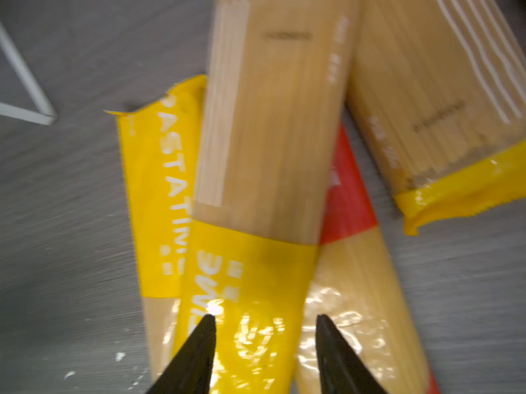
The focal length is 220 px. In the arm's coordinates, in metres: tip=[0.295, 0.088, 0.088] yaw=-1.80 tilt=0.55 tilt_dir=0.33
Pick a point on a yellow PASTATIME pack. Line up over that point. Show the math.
Yellow PASTATIME pack: pixel (247, 275)
Where the gripper would land: (280, 294)
Gap right in the picture ≈ -0.019 m
Gap up in the picture ≈ 0.009 m
Picture right, in the arm's axes = (cos(yaw), sin(yaw)) = (cos(-1.80), sin(-1.80)) = (-0.227, -0.974)
Picture up, in the arm's axes = (-sin(yaw), cos(yaw)) = (0.974, -0.227)
Move = gap right × picture right + gap up × picture up = -0.019 × (-0.227, -0.974) + 0.009 × (0.974, -0.227) = (0.013, 0.016) m
New position = tip + move = (0.295, 0.088) + (0.013, 0.016) = (0.308, 0.104) m
Length of the move = √(0.013² + 0.016²) = 0.021 m
Already lined up (within 0.02 m)? 0.021 ≥ 0.02, so no
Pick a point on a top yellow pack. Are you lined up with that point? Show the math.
Top yellow pack: pixel (447, 101)
Where the gripper would land: (280, 294)
Gap right in the picture ≈ 0.088 m
Gap up in the picture ≈ 0.099 m
Picture right, in the arm's axes = (cos(yaw), sin(yaw)) = (cos(-1.80), sin(-1.80)) = (-0.227, -0.974)
Picture up, in the arm's axes = (-sin(yaw), cos(yaw)) = (0.974, -0.227)
Move = gap right × picture right + gap up × picture up = 0.088 × (-0.227, -0.974) + 0.099 × (0.974, -0.227) = (0.076, -0.108) m
New position = tip + move = (0.295, 0.088) + (0.076, -0.108) = (0.371, -0.020) m
Length of the move = √(0.076² + (-0.108)²) = 0.132 m
Lined up (within 0.02 m)? 0.132 ≥ 0.02, so no
